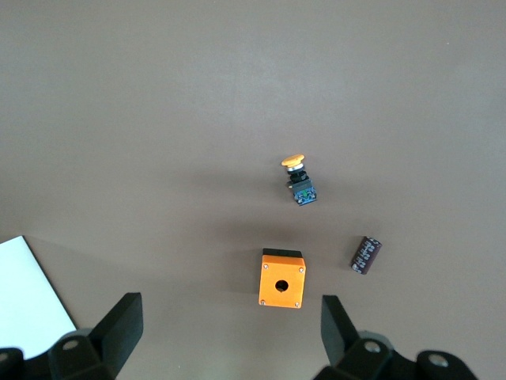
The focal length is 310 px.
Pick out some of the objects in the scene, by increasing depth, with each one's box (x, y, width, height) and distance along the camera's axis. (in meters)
- yellow push button switch: [259, 249, 47, 60]; 0.503 m
- black cylindrical capacitor: [351, 236, 31, 39]; 0.528 m
- white board: [0, 237, 76, 122]; 0.549 m

